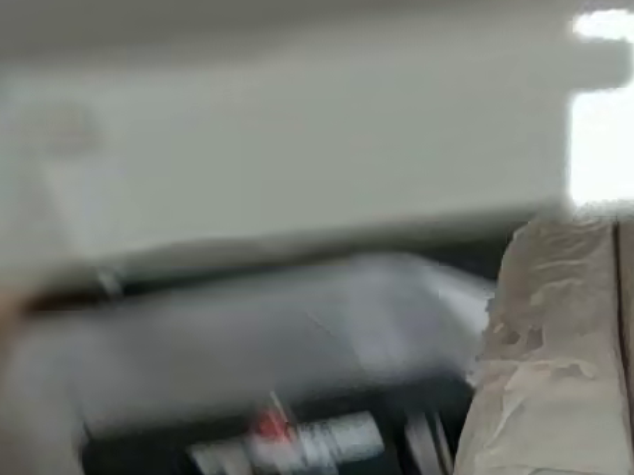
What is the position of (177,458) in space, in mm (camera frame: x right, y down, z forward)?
(-93, 153, 646)

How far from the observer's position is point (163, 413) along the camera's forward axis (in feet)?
1.987

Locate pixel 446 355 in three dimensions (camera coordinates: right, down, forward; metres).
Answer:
(0.079, 0.073, 0.548)

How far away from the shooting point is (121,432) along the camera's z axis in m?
0.624

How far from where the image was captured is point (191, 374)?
0.579 m

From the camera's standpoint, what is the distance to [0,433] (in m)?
0.639

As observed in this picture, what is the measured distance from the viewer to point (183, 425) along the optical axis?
0.614m

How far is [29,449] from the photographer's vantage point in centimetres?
63.9

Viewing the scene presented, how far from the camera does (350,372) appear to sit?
21.93 inches

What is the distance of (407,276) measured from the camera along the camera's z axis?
1.695ft

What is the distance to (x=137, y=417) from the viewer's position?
0.611 metres

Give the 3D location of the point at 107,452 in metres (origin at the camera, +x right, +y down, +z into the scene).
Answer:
(-0.136, 0.145, 0.638)
